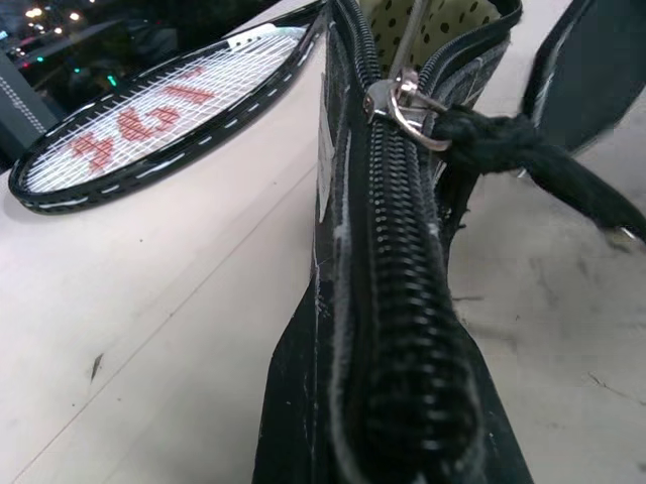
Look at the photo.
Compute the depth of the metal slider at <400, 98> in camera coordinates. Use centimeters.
Maybe 7.3 cm.
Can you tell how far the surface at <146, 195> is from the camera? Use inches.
12.5 in or so.
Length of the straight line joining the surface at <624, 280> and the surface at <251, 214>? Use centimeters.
~19.6 cm
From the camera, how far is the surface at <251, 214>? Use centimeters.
The depth is 25.7 cm.
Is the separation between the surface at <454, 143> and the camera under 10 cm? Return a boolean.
true
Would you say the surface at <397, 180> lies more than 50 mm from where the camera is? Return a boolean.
true
